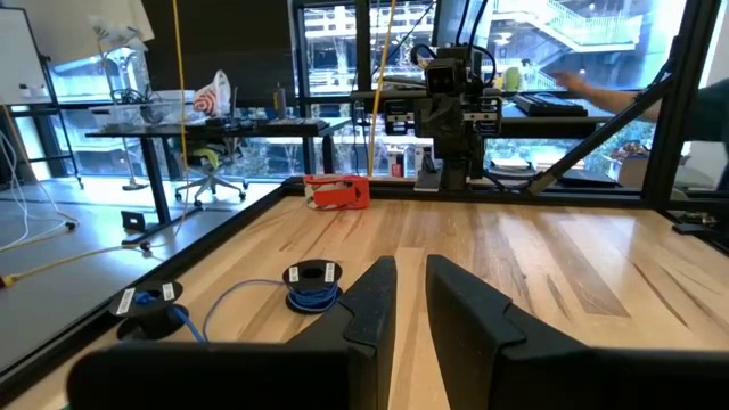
**Taking depth into account, what's the distance between the office chair at x=210, y=169 and the desk at x=195, y=125?
A: 1.0 feet
B: 2.0 feet
C: 4.0 feet**
C

**Could you check which is nearer to the camera, the desk at x=195, y=125 or the office chair at x=210, y=169?
A: the desk
B: the office chair**
A

**Tell me: the surface at x=501, y=335 or the surface at x=548, y=316, which is nearer the camera?
A: the surface at x=501, y=335
B: the surface at x=548, y=316**
A

**How far is the surface at x=398, y=207 from me, looking through this camera?
A: 2.4 feet
B: 4.5 feet**
A

**If you stretched a string from the surface at x=548, y=316 straight to the surface at x=235, y=134, how long would it be?
A: 6.9 feet
B: 11.0 feet**
A

**Guess how far the surface at x=89, y=175 is from the lens.
A: 6.8 feet
B: 25.6 feet
C: 13.2 feet
D: 49.5 feet**
C

**How much further from the camera does the surface at x=587, y=46 appear to be than the surface at x=344, y=297?
A: 10.1 feet
B: 6.8 feet**
A

**Estimate the real-world distance between the surface at x=587, y=46 and the surface at x=398, y=207.
A: 11.0 feet
B: 6.7 feet
C: 2.5 feet
D: 4.1 feet**
A

